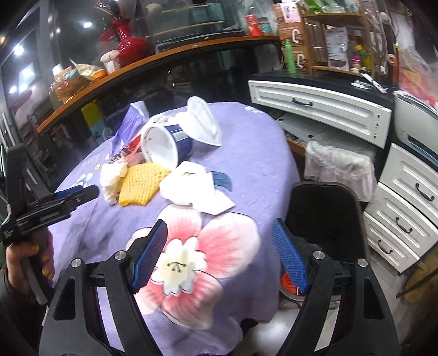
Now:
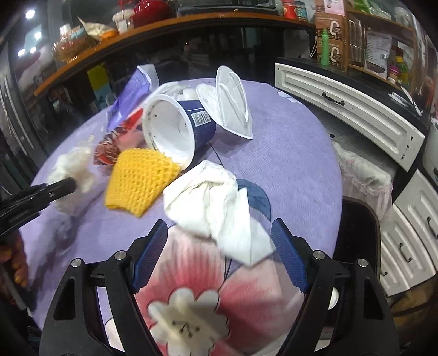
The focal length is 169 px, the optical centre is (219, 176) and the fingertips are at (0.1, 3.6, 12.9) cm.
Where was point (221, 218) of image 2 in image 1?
[196, 191]
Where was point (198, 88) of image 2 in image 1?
[177, 115]
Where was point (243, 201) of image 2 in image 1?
[210, 180]
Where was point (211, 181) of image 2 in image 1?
[189, 172]
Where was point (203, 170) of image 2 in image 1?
[183, 167]
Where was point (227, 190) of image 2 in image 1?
[199, 175]
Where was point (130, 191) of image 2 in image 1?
[137, 190]
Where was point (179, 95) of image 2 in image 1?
[165, 122]
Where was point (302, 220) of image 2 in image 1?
[252, 187]
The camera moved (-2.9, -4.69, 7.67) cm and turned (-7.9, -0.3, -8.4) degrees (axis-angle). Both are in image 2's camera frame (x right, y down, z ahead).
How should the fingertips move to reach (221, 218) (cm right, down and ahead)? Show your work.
Same point in image 1: (196, 191)
Lens distortion: small
Corrected for the turn = (196, 191) rotated by (7.9, 0.3, 8.4) degrees = (197, 164)
Disparity in y = 164 - 218 = -54 px
Pixels from centre = 164 - 176 = -12 px
Depth = (focal length · move down - pixels from centre · move ahead) / disparity = (169 · (-4.69) - (-12) · 7.67) / (-54) = (-792.61 - (-92.04)) / (-54) = -700.57 / (-54) = 13.0 cm
Right of the camera = (x - centre x) · depth / focal length = (221 - 219) · 13.0 / 169 = 0.2 cm
Down from the camera = (y - centre y) · depth / focal length = (218 - 176) · 13.0 / 169 = 3.2 cm
From the fingertips = (right, down, depth) - fingertips = (0.2, 3.2, 13.0) - (0.1, 3.6, 12.9) = (0.1, -0.4, 0.1) cm
Between the fingers? yes
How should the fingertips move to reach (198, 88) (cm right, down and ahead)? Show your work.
Same point in image 1: (177, 115)
Lens distortion: too large to triangulate
Depth by eye ≈ 20.0 cm
Right of the camera ≈ -2.8 cm
Down from the camera ≈ -11.7 cm
From the fingertips = (right, down, depth) - fingertips = (-2.8, -11.7, 20.0) - (0.1, 3.6, 12.9) = (-2.9, -15.3, 7.1) cm
Between the fingers? no
